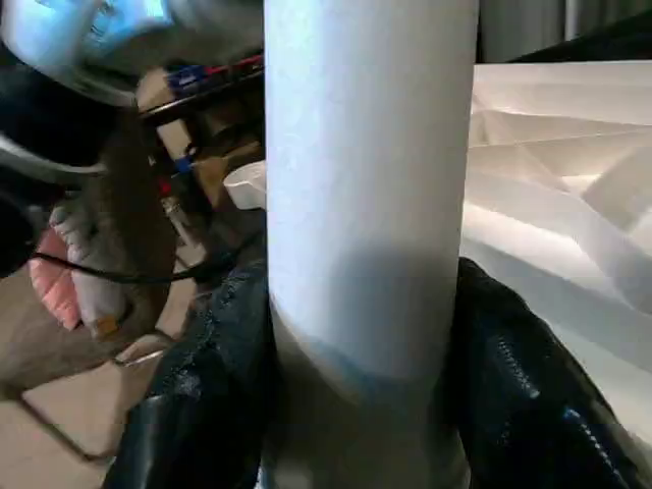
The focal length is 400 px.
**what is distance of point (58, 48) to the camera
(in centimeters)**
roughly 19.0 cm

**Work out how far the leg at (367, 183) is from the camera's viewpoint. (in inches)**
roughly 2.6 in

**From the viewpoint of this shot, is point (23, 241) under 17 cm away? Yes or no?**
no

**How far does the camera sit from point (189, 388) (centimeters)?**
roughly 6.1 cm

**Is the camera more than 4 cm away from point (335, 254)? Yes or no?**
yes

